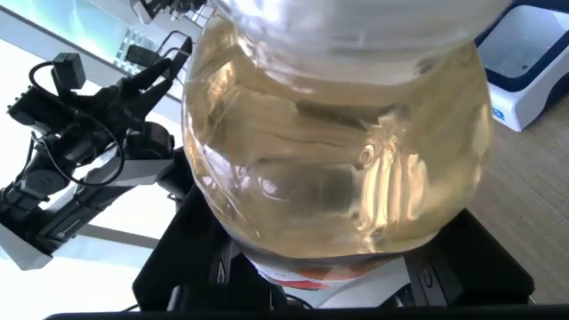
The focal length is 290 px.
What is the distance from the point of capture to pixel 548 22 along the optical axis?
28.0 centimetres

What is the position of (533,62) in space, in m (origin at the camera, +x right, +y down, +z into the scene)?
(0.241, -0.094, 0.278)

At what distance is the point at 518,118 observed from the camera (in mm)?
285

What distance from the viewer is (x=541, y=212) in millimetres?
278

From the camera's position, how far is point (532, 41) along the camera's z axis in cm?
28.6

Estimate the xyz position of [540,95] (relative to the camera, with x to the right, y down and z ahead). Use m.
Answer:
(0.239, -0.060, 0.269)

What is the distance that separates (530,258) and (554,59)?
0.184 meters

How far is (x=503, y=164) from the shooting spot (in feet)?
1.043

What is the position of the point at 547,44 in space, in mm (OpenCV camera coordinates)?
(250, -109, 275)

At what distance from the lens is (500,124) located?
33.4 centimetres

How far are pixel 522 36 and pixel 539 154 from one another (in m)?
0.122

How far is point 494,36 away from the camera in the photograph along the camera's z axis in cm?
31.7

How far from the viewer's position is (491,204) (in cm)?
31.1

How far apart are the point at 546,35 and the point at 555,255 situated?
0.679 feet

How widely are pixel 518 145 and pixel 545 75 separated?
84 mm

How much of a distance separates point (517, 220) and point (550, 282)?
0.058 metres

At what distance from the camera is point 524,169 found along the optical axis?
0.302m
